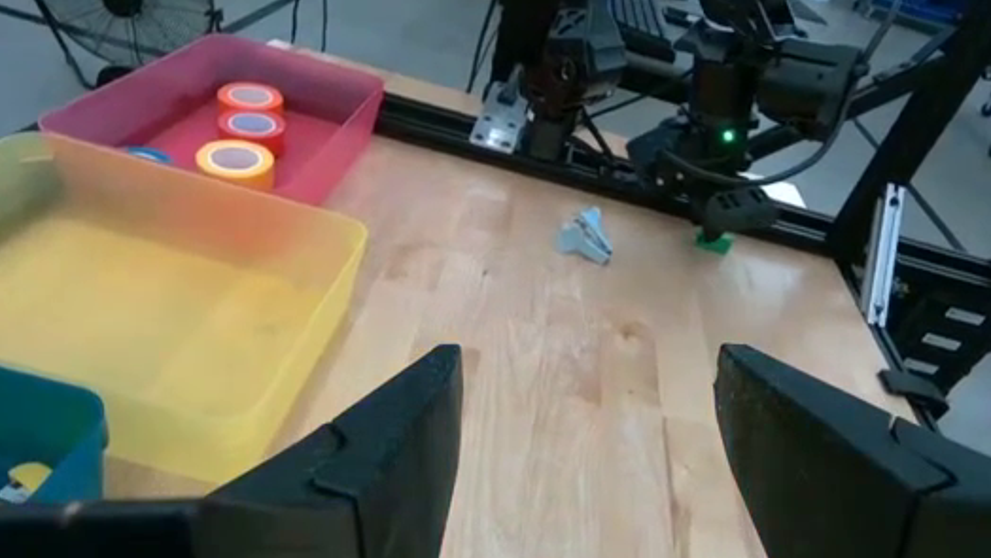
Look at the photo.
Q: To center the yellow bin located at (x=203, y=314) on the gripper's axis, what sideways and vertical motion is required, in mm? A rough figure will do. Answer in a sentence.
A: The sideways and vertical offset from the gripper's axis to the yellow bin located at (x=203, y=314) is 233 millimetres left and 125 millimetres down.
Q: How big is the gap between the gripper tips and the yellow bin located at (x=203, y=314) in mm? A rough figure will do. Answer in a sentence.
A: Measured at the fingertips, my distance to the yellow bin located at (x=203, y=314) is 386 millimetres.
